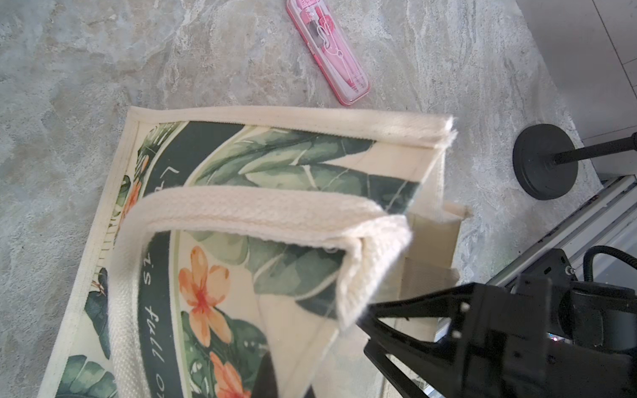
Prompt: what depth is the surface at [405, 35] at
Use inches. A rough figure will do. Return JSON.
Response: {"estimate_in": 18}

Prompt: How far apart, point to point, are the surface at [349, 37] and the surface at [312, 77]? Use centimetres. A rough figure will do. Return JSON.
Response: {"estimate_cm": 8}

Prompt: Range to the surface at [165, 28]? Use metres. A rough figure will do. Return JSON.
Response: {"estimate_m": 0.33}

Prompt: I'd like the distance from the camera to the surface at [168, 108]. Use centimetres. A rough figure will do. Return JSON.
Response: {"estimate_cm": 32}

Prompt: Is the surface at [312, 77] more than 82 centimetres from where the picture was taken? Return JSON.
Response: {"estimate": false}

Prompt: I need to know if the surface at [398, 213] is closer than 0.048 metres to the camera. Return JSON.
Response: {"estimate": false}

